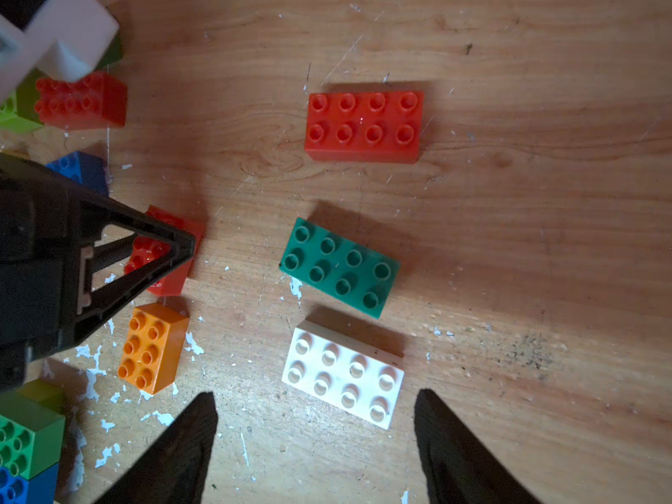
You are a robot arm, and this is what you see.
The point at column 200, row 152 or the point at column 505, row 321: which one is nearer the camera?
Answer:
The nearer one is the point at column 505, row 321.
The point at column 477, row 61 or the point at column 228, row 319: which one is nearer the camera?
Answer:
The nearer one is the point at column 477, row 61.
From where this photo was taken, how far away is the point at column 296, row 354?
Answer:
16.2 cm.
At what distance from the camera does the point at column 497, row 91 appear?
Answer:
Its depth is about 16.2 cm.
How far into the scene is the point at column 419, row 179, counting from the camera?
Answer:
Somewhere near 17.0 cm.
How far are the point at column 505, row 321 and the point at column 477, row 61 from each other?
Answer:
My estimate is 13.6 cm.
